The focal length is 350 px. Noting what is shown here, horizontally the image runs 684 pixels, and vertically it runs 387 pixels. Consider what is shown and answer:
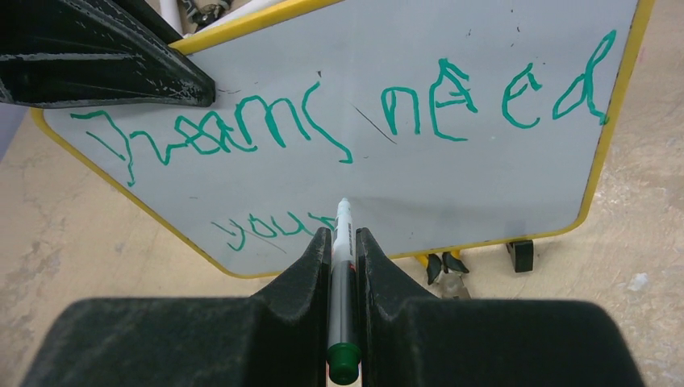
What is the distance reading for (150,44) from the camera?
0.145 m

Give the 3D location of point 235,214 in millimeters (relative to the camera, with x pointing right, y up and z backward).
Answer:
(-79, -11, -245)

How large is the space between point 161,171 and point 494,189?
0.201 meters

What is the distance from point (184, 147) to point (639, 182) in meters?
0.330

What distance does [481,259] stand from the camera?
288 millimetres

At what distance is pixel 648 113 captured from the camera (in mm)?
286

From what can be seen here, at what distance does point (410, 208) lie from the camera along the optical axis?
0.225m

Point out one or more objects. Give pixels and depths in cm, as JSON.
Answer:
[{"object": "green-capped marker", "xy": [342, 267], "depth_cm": 11.7}]

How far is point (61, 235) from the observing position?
463 millimetres

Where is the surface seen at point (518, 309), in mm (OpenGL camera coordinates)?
(16, -11, -33)

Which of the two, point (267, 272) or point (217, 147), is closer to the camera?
point (217, 147)

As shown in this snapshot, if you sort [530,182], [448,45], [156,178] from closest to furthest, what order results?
[448,45] → [530,182] → [156,178]

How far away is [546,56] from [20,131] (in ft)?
2.576

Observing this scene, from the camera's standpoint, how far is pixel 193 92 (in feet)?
0.530

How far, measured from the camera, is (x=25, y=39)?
138 mm

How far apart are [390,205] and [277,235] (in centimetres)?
9.1

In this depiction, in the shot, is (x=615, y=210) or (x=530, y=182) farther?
(x=615, y=210)

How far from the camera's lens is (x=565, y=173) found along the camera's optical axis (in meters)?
0.188
